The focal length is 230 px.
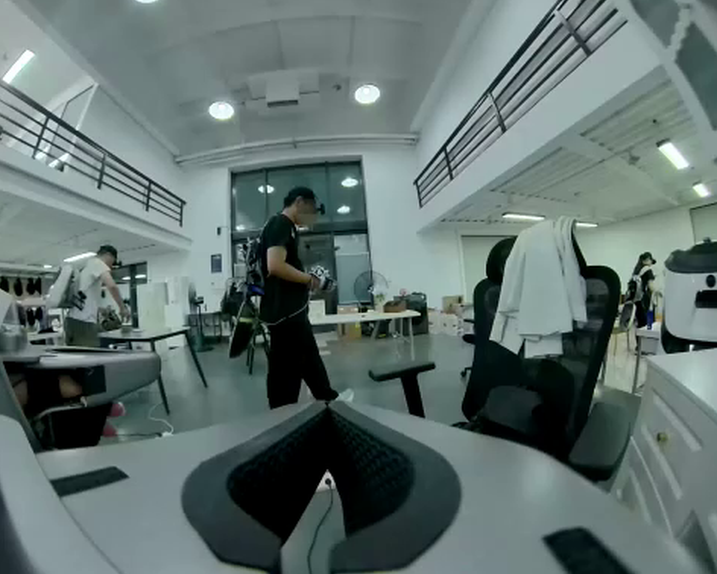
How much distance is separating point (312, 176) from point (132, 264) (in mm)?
4698

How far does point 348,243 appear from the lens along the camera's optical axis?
5.043 metres

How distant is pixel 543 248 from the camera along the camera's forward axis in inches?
23.78

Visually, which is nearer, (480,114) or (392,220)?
(480,114)

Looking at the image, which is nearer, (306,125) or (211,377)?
(211,377)

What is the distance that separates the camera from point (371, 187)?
4.852 meters

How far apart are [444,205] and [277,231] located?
362.1cm

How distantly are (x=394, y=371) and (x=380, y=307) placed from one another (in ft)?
5.315

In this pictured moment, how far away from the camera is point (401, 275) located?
4877mm

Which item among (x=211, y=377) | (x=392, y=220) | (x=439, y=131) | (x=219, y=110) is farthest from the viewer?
(x=392, y=220)

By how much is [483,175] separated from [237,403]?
4118 millimetres

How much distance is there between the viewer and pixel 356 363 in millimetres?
2860

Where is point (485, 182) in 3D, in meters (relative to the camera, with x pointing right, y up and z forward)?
(1.824, 1.465, 2.959)

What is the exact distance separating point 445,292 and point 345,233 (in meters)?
2.578

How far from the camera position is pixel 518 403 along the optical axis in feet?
1.835

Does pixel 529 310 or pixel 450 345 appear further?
pixel 450 345

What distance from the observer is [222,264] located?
433.1 cm

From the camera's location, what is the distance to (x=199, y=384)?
216.0cm

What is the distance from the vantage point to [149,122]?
2.756 meters

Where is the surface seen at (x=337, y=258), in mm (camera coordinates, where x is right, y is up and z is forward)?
(-445, 615, 5001)

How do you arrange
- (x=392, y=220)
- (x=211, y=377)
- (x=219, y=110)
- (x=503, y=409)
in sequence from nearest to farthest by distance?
(x=503, y=409), (x=211, y=377), (x=219, y=110), (x=392, y=220)

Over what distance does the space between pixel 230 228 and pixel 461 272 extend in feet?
17.192

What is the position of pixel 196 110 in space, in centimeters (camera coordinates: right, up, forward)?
(-298.6, 342.5, 311.6)
